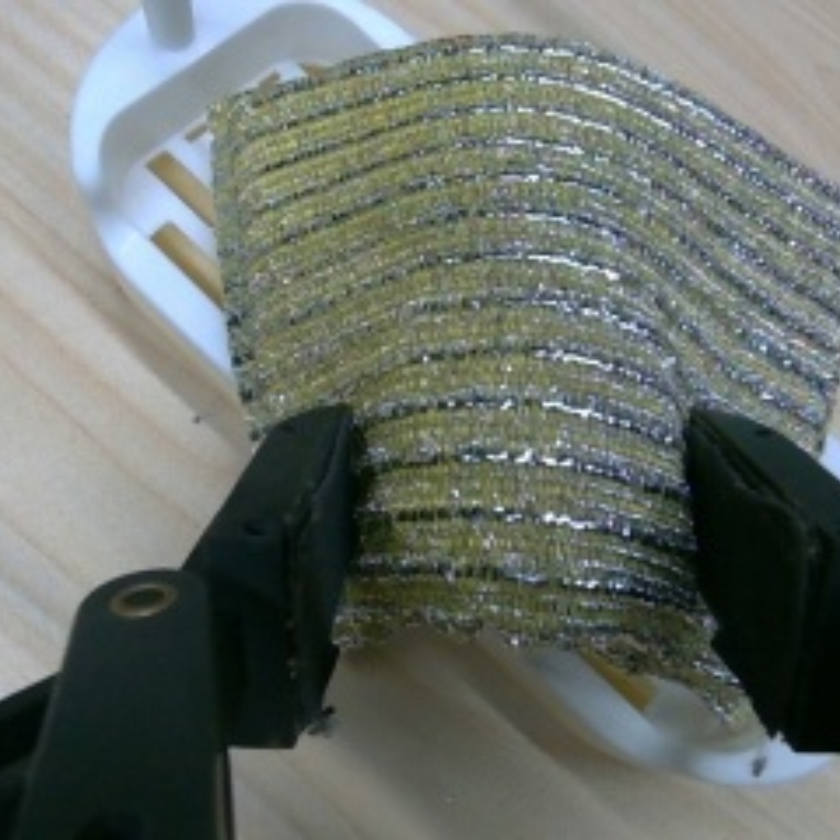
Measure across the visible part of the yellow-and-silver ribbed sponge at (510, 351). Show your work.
Physical size ≈ 8.8 cm
Endpoints: (227, 299), (826, 410)
Size in the image = √((826 − 227)² + (410 − 299)²) = 609 px
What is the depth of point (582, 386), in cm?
8.9
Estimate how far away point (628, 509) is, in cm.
8.7
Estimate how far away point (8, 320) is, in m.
0.14
